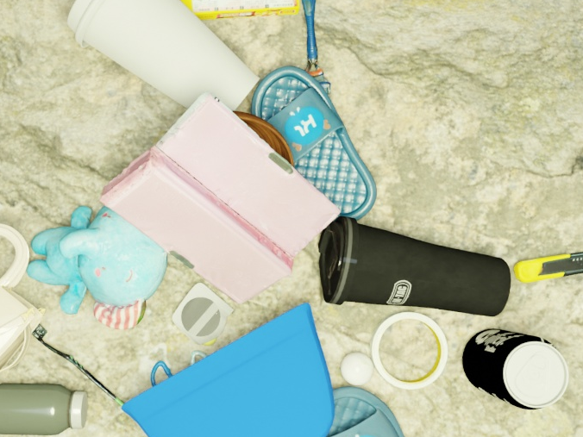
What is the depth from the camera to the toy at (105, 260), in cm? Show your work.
Edges: (34, 236), (142, 317)
Physical span across the line of sight ≈ 16.2 cm
Span in the image = √((142 − 34)² + (317 − 236)²) = 135 px
Focal length ≈ 790 px
Distance = focal length × physical span ÷ span in the image = 790 × 16.2 ÷ 135 = 94.8 cm
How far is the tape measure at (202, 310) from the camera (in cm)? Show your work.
Edges: (182, 298), (222, 331)
Physical span across the line of sight ≈ 6.4 cm
Span in the image = √((222 − 182)² + (331 − 298)²) = 52 px
Distance = focal length × physical span ÷ span in the image = 790 × 6.4 ÷ 52 = 97.2 cm
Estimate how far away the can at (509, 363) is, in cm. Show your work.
Edges: (466, 343), (566, 390)
Physical span across the line of sight ≈ 12.7 cm
Span in the image = √((566 − 466)² + (390 − 343)²) = 110 px
Distance = focal length × physical span ÷ span in the image = 790 × 12.7 ÷ 110 = 91.2 cm
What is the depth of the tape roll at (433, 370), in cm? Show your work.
Edges: (409, 311), (409, 390)
Physical span across the line of sight ≈ 9.7 cm
Span in the image = 390 − 311 = 79 px
Distance = focal length × physical span ÷ span in the image = 790 × 9.7 ÷ 79 = 97.0 cm
